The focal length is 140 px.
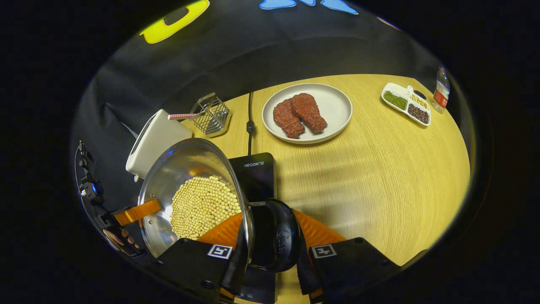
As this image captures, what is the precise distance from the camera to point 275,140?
288mm

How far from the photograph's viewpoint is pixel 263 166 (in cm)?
20.5

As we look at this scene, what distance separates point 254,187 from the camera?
18.9 centimetres

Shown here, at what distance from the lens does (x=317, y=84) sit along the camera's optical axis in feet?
1.004

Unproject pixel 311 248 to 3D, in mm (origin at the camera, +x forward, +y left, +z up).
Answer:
(65, -26, -68)

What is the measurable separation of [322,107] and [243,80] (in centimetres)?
29.8

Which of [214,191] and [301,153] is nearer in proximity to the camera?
[214,191]

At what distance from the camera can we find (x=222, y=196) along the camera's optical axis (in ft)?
0.617

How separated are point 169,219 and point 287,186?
260mm

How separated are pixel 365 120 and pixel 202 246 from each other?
13.43 inches

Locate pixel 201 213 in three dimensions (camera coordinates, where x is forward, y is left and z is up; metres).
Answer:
(0.183, 0.115, -0.107)

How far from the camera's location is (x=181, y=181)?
8.82 inches

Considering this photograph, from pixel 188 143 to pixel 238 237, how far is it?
16.8 centimetres

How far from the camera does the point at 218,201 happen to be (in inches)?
7.29

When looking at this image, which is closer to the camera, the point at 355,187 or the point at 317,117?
the point at 355,187

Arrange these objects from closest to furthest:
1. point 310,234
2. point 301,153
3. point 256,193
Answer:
point 310,234, point 256,193, point 301,153

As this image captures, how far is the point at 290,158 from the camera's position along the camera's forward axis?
256mm

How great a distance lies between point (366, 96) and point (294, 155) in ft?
0.915

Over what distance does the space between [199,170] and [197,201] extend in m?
0.061

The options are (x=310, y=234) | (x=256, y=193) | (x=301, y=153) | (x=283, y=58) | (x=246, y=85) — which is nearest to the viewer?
(x=310, y=234)

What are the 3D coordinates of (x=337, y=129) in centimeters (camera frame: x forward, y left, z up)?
(22.2, -12.1, 5.4)

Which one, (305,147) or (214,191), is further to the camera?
(305,147)

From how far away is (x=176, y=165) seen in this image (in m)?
0.209
